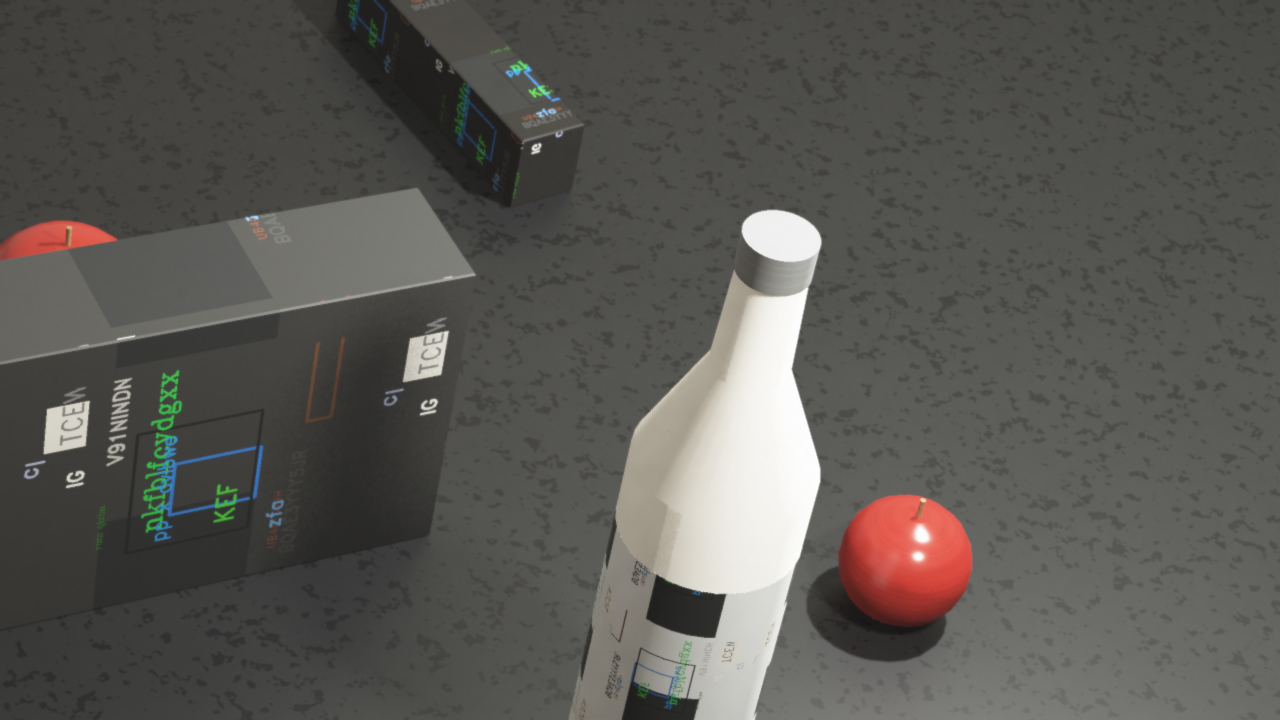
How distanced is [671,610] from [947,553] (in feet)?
0.723

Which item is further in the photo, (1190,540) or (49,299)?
(1190,540)

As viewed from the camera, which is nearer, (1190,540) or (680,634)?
(680,634)

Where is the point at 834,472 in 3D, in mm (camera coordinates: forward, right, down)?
(1686, 93, 54)

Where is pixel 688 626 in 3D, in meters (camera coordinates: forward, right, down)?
(1.403, 0.019, 0.106)

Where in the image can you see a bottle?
(711, 509)

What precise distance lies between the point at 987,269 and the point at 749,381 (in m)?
0.498

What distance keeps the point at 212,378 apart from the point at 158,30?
0.432 meters

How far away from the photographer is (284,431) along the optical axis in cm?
151.7

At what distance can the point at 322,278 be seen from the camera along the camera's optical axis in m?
1.487

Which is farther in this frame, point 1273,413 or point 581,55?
point 581,55

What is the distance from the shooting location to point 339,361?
59.19 inches

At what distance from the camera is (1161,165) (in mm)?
1920

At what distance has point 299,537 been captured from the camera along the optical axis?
1566 mm

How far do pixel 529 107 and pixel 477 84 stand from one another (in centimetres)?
3.0

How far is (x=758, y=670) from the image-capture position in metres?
1.440

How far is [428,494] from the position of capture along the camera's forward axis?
1587 mm

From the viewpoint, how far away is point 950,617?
1.623 m
